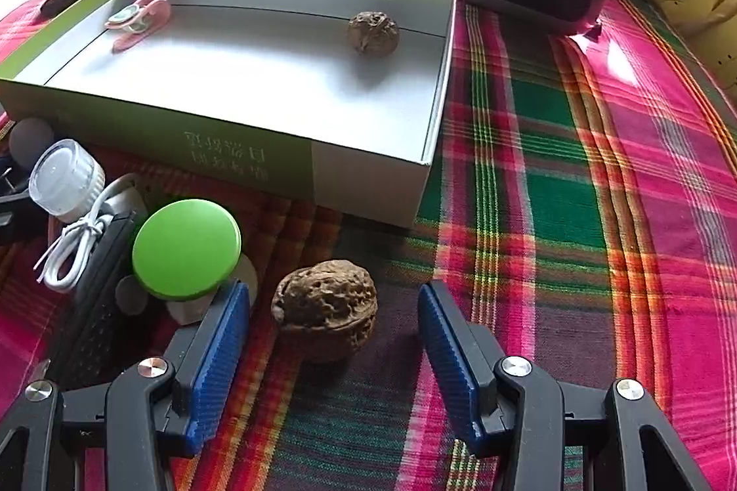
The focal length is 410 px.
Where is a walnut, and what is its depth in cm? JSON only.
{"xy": [323, 308], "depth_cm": 10.2}
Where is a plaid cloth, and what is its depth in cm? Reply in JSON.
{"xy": [604, 216], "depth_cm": 14.9}
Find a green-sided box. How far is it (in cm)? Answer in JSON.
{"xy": [251, 88], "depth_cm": 19.7}
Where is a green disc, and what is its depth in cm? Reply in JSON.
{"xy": [188, 245], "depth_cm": 10.8}
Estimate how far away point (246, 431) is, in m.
0.10
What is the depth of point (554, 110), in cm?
19.3
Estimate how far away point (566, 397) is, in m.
0.07
